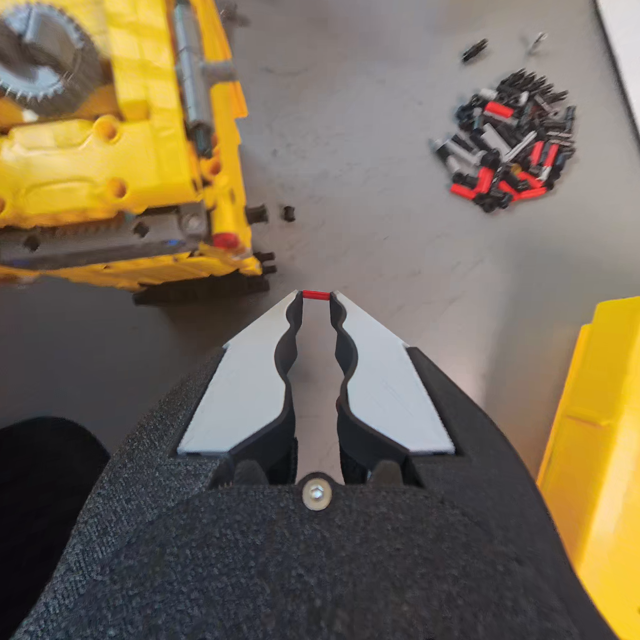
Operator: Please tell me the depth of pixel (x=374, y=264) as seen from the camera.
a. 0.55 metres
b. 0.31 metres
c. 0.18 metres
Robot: c
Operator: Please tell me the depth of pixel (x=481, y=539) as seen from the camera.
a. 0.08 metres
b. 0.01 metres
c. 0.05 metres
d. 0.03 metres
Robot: c
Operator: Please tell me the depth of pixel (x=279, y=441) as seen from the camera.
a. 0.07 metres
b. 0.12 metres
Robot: a
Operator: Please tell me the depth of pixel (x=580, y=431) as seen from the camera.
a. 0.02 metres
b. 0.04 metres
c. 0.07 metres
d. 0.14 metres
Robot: d
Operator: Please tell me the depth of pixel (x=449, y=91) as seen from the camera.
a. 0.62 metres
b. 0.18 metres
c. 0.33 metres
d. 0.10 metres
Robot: b
